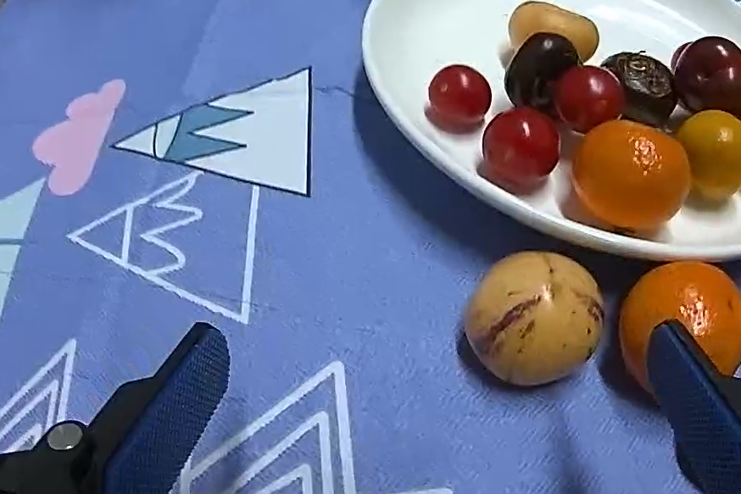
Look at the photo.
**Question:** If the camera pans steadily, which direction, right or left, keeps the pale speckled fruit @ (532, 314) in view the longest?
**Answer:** right

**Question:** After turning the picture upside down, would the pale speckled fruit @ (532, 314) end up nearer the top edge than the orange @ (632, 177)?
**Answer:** yes

